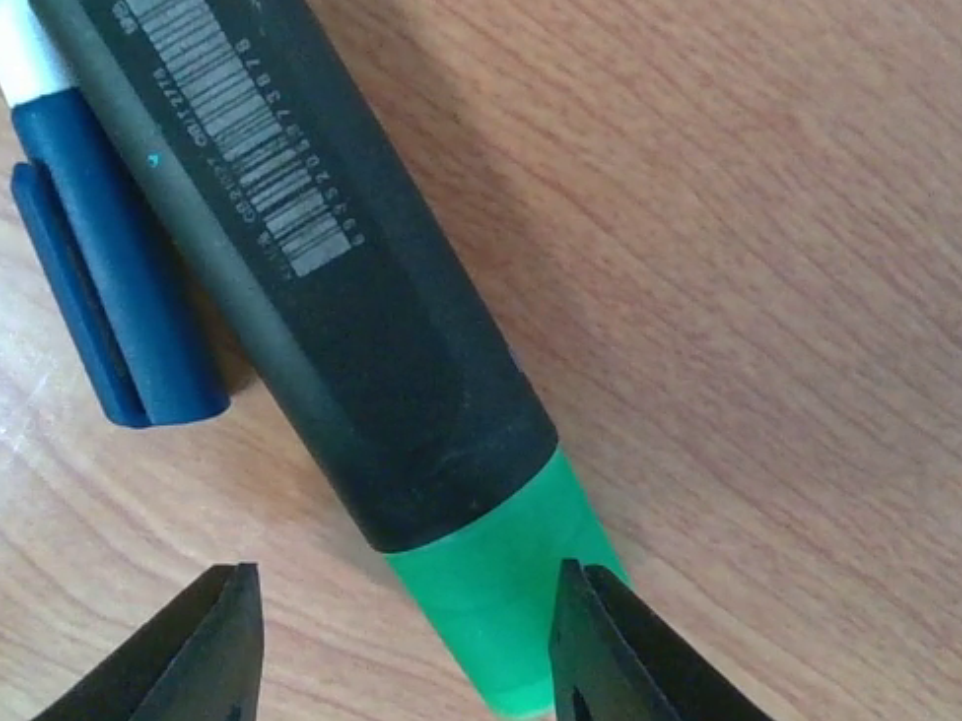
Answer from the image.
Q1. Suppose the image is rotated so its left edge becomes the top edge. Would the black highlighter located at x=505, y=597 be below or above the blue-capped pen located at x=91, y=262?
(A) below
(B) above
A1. A

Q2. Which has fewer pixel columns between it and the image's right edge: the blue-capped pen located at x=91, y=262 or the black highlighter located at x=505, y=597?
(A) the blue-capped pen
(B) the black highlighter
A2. B

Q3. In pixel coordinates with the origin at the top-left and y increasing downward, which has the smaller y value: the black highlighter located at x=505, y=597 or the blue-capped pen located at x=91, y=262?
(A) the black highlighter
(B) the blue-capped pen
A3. B

